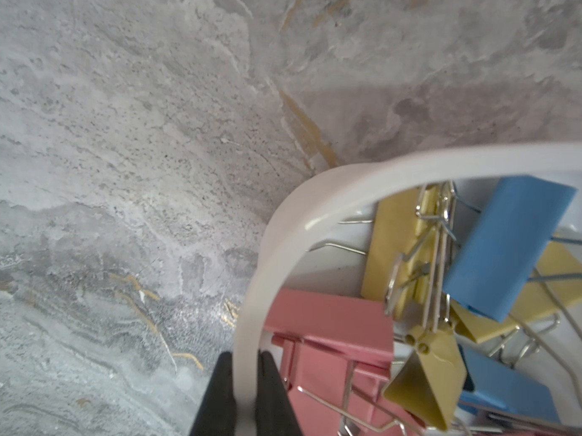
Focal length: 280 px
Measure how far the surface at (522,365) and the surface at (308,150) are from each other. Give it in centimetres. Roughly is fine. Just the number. 14
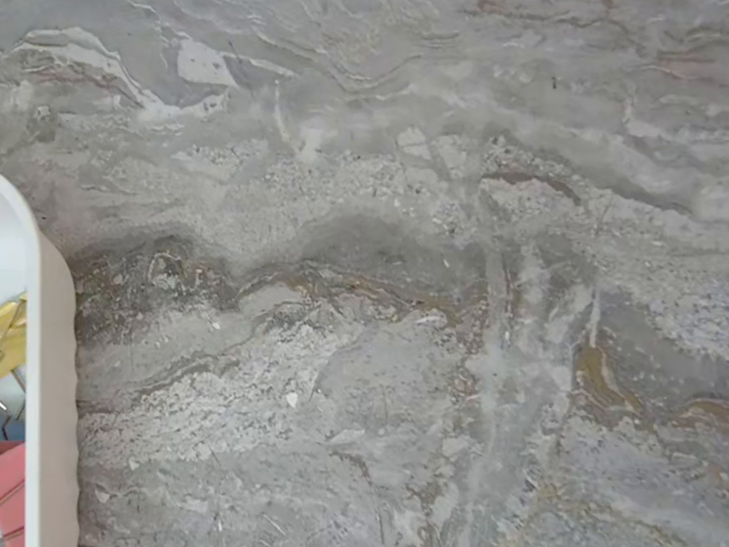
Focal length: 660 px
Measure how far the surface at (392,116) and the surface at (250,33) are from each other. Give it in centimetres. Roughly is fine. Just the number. 8
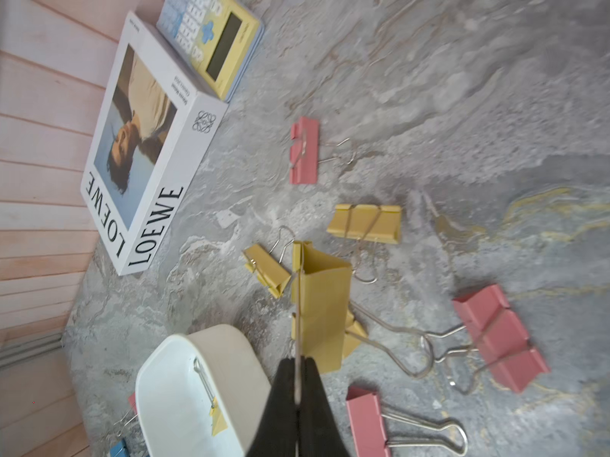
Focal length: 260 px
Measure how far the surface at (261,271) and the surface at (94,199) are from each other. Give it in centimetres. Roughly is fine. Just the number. 33
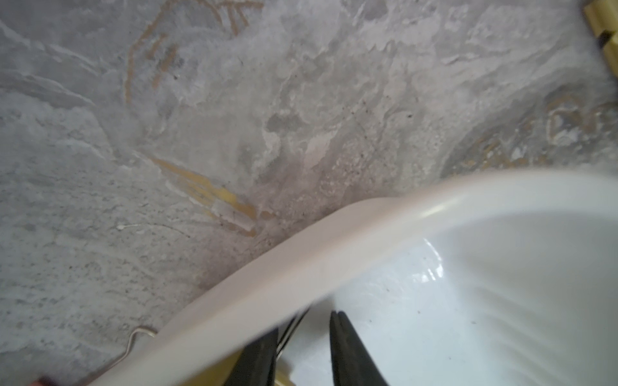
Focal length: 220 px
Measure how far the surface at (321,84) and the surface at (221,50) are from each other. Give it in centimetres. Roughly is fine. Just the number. 4
